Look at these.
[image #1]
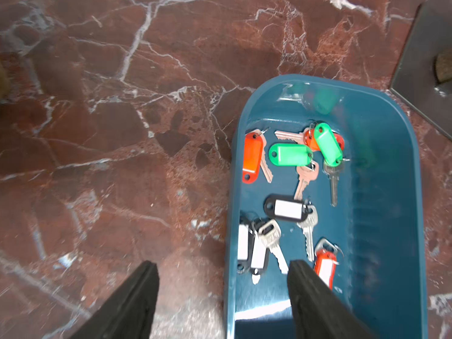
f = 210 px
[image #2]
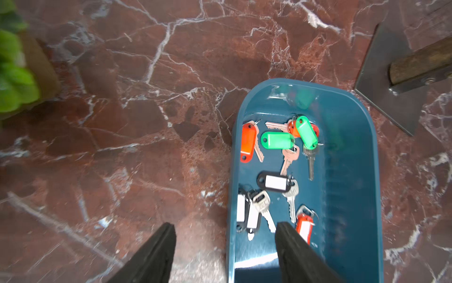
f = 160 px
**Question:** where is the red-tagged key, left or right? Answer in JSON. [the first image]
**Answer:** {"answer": "right"}

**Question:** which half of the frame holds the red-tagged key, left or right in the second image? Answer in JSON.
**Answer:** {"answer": "right"}

